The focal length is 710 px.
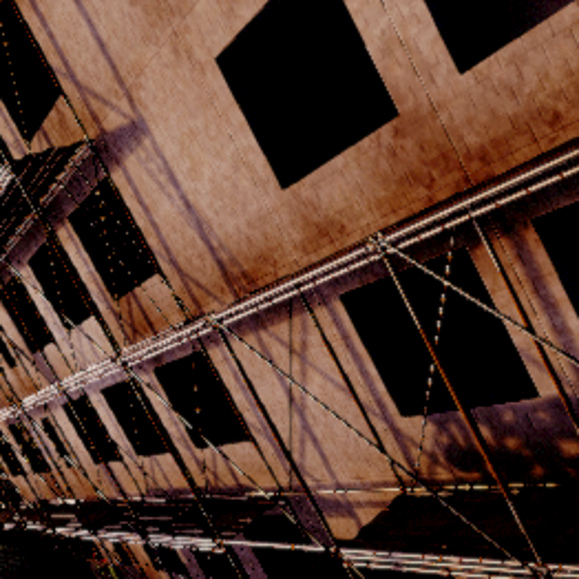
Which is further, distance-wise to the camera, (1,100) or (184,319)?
(1,100)

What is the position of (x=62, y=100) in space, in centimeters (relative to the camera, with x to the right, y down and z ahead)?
(-435, -382, 1526)

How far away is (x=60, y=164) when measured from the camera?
15.3 meters

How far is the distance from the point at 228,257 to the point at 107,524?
11233 millimetres

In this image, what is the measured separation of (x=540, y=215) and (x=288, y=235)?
4723 millimetres

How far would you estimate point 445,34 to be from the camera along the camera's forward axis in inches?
301

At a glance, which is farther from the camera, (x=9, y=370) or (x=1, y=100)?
(x=9, y=370)

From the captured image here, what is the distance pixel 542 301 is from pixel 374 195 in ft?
9.00

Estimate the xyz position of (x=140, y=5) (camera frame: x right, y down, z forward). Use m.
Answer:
(-2.25, -4.53, 11.79)

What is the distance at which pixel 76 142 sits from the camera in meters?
14.5

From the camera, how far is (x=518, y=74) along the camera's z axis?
7038mm

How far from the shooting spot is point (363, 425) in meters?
12.0

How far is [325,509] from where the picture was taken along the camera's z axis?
14.3 m

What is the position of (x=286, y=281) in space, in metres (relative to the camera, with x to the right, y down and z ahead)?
(0.03, -0.11, 8.92)

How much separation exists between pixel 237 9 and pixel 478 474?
24.6 ft

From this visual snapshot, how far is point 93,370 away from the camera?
15940 millimetres

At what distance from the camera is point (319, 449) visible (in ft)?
44.3

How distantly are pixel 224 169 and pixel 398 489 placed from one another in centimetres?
597

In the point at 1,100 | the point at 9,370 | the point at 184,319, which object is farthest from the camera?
the point at 9,370

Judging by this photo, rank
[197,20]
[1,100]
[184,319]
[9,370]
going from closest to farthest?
[197,20]
[184,319]
[1,100]
[9,370]

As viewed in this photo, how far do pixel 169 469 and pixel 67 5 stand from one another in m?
11.7

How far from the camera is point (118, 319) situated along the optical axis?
59.1ft
